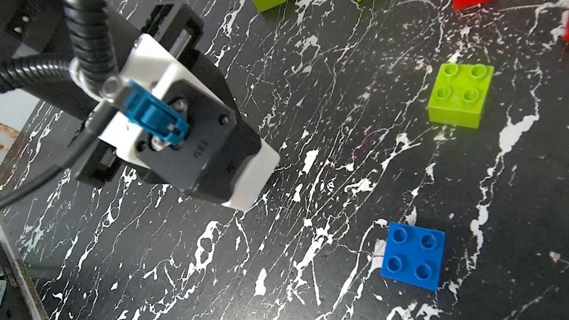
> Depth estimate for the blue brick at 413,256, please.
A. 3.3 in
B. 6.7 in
B
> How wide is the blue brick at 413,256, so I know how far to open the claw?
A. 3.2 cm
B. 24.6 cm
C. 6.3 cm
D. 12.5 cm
A
